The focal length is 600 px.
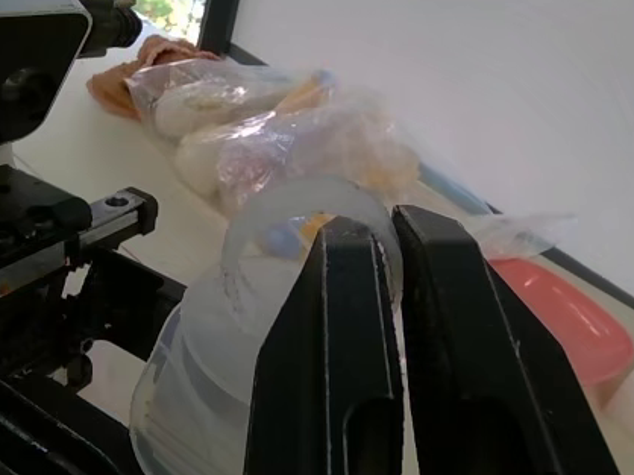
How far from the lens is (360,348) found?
64 millimetres

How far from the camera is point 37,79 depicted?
0.12 metres

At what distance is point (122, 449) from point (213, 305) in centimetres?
2.8

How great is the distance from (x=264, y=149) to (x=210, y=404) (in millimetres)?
440

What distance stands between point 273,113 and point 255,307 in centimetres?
48.7

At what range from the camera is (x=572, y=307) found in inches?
20.40

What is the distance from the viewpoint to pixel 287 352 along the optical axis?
2.62 inches

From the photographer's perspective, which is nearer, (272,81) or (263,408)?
(263,408)

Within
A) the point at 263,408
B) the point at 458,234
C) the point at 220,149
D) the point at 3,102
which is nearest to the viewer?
the point at 263,408

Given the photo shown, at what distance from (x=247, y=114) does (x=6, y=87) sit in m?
0.47

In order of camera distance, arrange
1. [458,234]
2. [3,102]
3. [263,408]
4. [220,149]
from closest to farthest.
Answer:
[263,408] < [458,234] < [3,102] < [220,149]

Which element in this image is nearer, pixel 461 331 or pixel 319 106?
pixel 461 331

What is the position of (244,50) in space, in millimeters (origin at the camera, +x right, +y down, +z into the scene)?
(-120, -310, 985)

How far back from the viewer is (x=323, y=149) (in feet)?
1.80

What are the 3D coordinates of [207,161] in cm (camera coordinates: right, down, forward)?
(-9.5, -6.5, 51.4)

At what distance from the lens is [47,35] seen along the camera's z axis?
116 mm

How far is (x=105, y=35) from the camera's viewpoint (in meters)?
0.15

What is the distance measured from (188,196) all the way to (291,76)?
0.18 metres

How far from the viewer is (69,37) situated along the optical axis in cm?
12.1

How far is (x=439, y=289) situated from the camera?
7.3 centimetres

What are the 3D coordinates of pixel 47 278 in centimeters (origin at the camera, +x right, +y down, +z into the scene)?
(-6.3, 1.0, 14.0)

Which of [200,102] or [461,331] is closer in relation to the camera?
[461,331]
